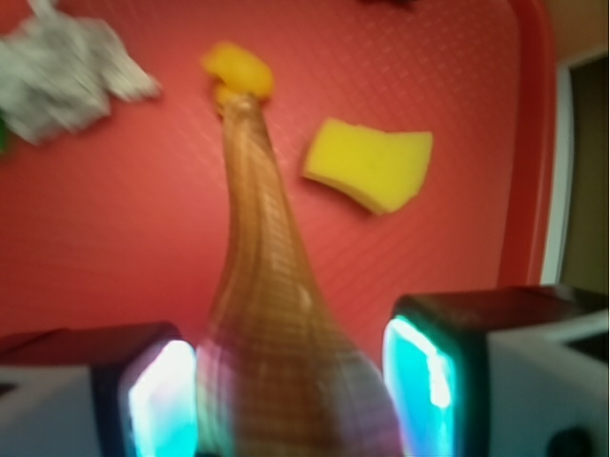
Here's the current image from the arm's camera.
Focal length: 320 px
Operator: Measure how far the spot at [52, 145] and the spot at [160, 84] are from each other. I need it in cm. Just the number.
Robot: 6.6
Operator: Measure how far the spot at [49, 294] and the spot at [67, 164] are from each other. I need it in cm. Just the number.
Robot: 7.1
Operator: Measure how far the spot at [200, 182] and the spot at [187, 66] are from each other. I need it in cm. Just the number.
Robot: 6.5
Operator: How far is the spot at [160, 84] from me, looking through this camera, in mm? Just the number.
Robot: 167
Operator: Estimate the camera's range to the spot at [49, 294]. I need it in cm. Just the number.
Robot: 16.1
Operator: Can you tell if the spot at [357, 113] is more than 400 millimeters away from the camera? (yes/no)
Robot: No.
